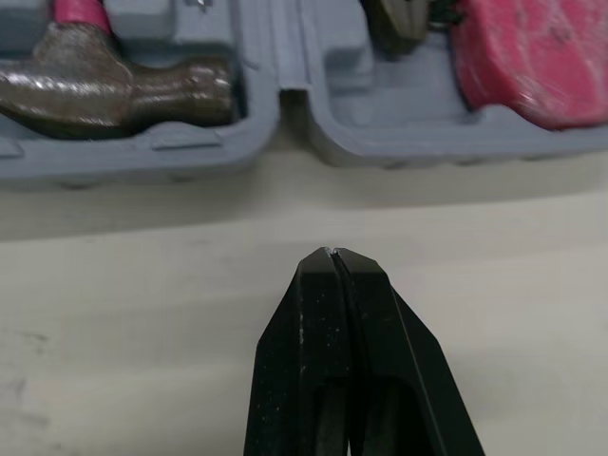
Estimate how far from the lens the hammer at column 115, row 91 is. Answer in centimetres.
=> 9.3
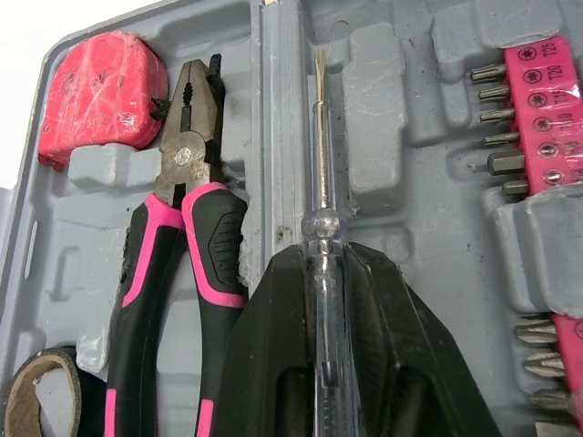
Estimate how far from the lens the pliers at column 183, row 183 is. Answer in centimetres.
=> 13.3
